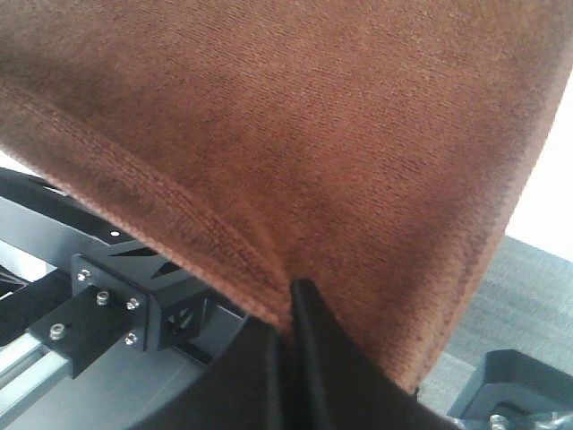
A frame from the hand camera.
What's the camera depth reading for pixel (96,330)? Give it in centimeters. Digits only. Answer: 28.5
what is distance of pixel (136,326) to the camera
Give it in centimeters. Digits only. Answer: 31.0
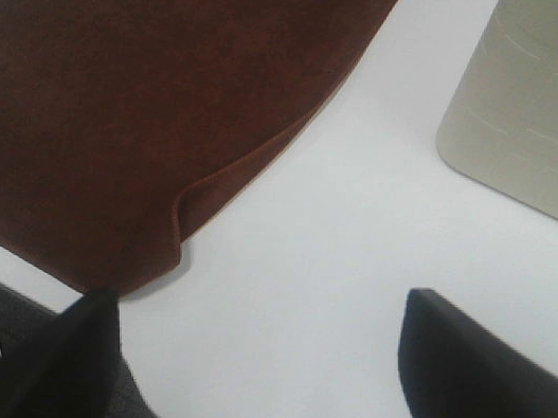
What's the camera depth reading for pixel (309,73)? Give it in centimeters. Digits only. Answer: 48.9
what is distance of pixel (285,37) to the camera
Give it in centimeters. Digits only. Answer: 51.0
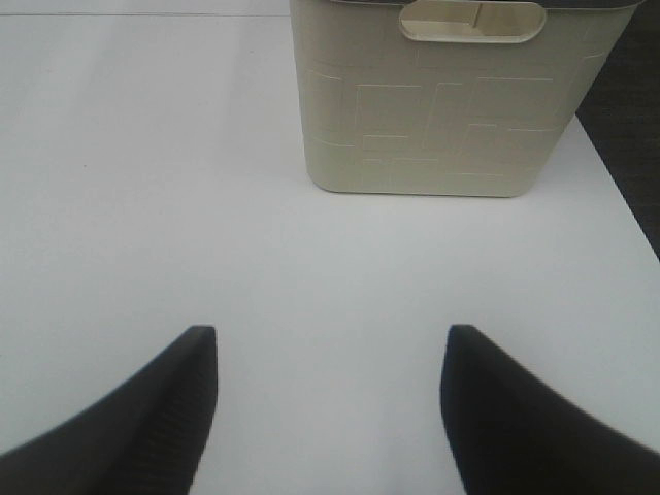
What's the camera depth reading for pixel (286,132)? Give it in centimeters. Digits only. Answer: 54.5
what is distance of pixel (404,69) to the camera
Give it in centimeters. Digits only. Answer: 37.2
